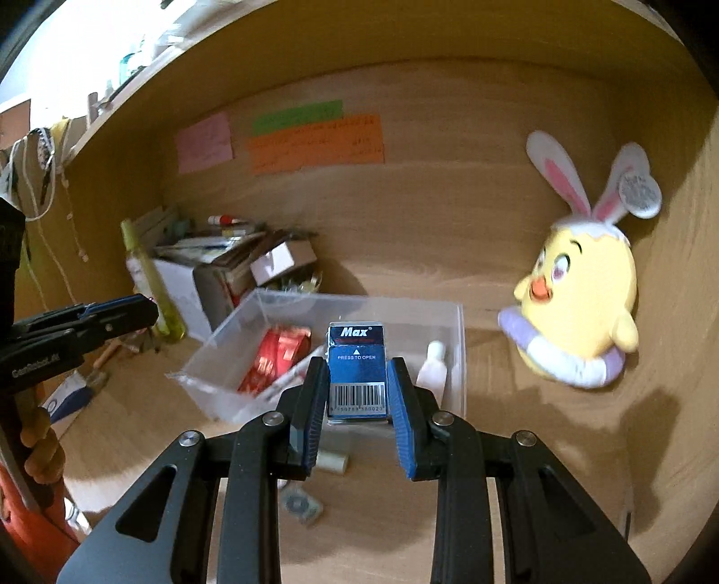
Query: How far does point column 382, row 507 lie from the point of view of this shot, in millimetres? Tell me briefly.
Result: The z-distance from the camera to point column 382, row 507 is 181 mm.
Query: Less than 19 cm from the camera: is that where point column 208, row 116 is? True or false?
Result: false
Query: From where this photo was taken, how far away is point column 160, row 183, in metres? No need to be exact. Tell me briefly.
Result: Point column 160, row 183 sits 0.44 m from the camera.
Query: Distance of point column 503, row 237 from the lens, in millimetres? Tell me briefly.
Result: Measured from the camera, point column 503, row 237 is 322 mm away.
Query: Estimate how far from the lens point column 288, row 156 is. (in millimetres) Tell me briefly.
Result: Point column 288, row 156 sits 354 mm from the camera.
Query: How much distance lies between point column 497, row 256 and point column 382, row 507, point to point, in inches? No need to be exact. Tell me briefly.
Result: Between point column 497, row 256 and point column 382, row 507, the distance is 13 in.
